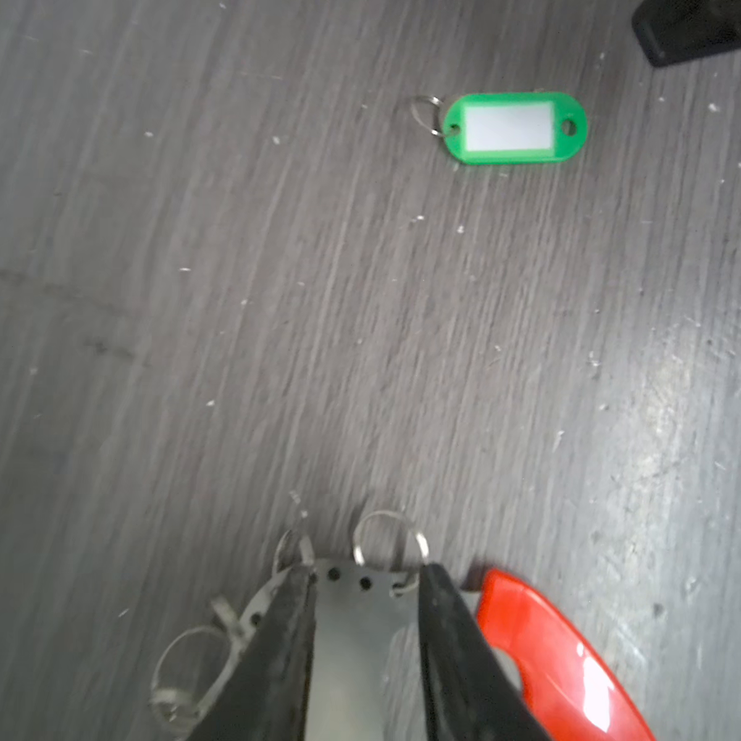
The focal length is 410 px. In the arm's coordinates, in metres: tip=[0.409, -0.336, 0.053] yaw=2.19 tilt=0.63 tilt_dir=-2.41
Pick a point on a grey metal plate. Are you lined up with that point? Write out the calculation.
Grey metal plate: pixel (356, 616)
Spot straight below the gripper: (370, 546)
Error right in the picture ≈ -0.005 m
Error up in the picture ≈ -0.020 m
Picture right, in the arm's axes = (cos(yaw), sin(yaw)) = (cos(2.19), sin(2.19)) = (-0.580, 0.814)
Picture up, in the arm's axes = (-sin(yaw), cos(yaw)) = (-0.814, -0.580)
Move = error right × picture right + error up × picture up = -0.005 × (-0.580, 0.814) + (-0.020) × (-0.814, -0.580) = (0.019, 0.008) m
New position = tip + move = (0.409, -0.336) + (0.019, 0.008) = (0.428, -0.328) m
Distance to move = √(0.019² + 0.008²) = 0.021 m
Lined up (within 0.02 m)? 0.021 ≥ 0.02, so no
